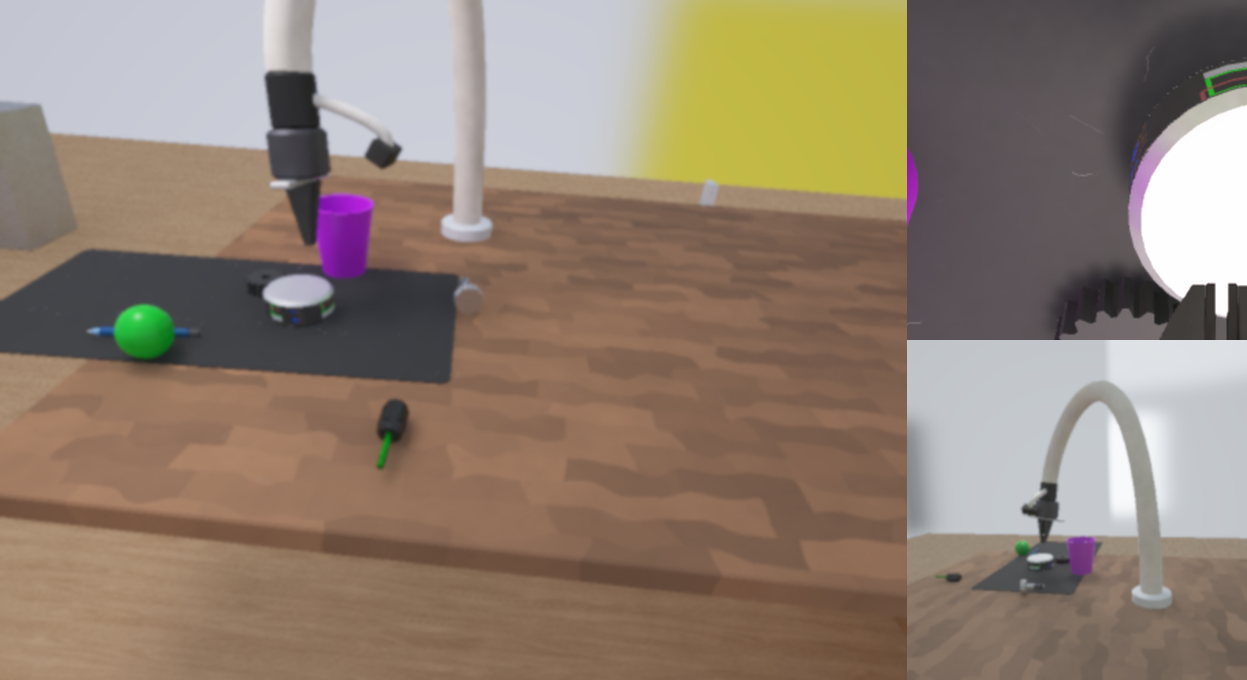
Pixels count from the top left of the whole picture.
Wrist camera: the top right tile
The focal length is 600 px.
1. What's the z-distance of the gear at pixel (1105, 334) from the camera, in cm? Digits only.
22.0
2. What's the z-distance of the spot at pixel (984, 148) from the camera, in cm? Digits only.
21.3
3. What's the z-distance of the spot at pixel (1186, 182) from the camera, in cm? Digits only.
17.2
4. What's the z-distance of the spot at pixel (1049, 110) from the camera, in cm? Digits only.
20.4
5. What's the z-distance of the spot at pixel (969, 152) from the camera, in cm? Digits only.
21.4
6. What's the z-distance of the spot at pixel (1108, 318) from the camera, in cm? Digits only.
21.7
